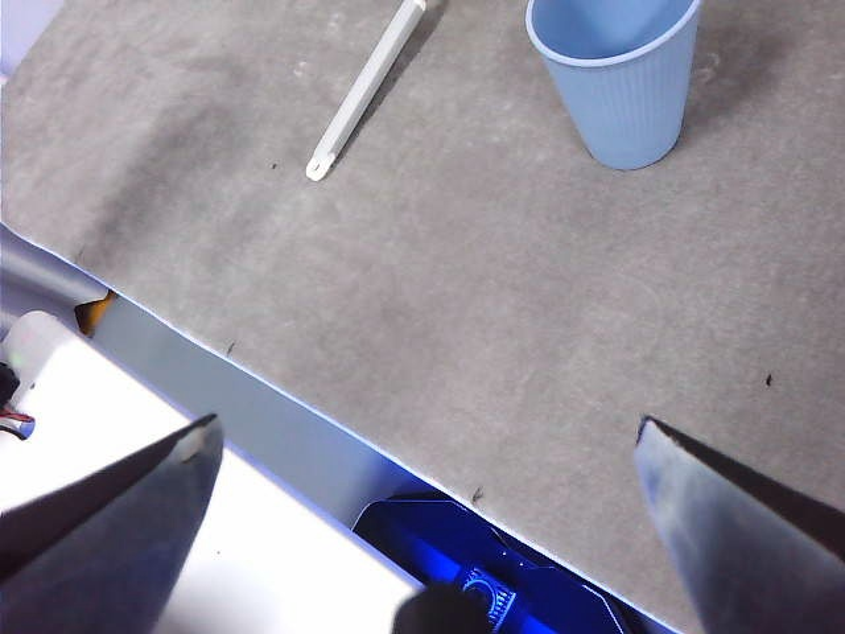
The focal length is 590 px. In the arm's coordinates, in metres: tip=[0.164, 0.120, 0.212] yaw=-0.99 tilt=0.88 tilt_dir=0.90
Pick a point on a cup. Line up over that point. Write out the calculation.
Cup: pixel (635, 99)
Spot straight below the gripper: (568, 532)
Offset right in the picture ≈ 0.062 m
Offset up in the picture ≈ 0.193 m
Picture right, in the arm's axes = (cos(yaw), sin(yaw)) = (cos(-0.99), sin(-0.99)) = (0.549, -0.836)
Picture up, in the arm's axes = (-sin(yaw), cos(yaw)) = (0.836, 0.549)
Move = offset right * picture right + offset up * picture up = 0.062 * (0.549, -0.836) + 0.193 * (0.836, 0.549) = (0.195, 0.054) m
Goal = tip + move = (0.164, 0.120) + (0.195, 0.054) = (0.359, 0.174) m
Distance to move = sqrt(0.195^2 + 0.054^2) = 0.202 m
Already lined up (within 0.02 m)? 0.202 >= 0.02, so no
